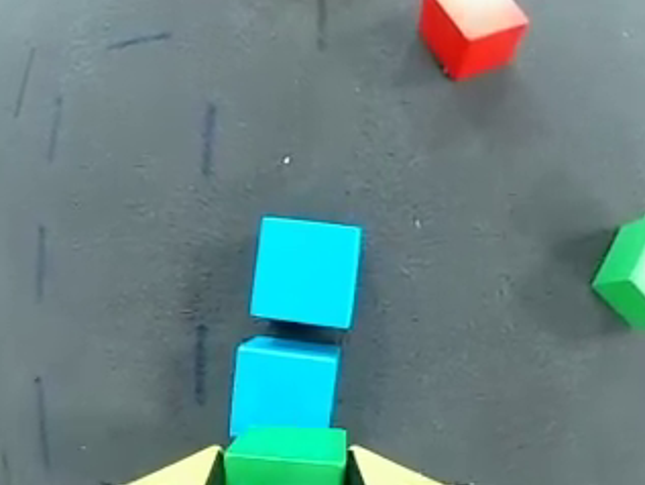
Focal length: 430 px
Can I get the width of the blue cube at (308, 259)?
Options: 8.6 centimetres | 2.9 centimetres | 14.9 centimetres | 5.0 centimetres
2.9 centimetres

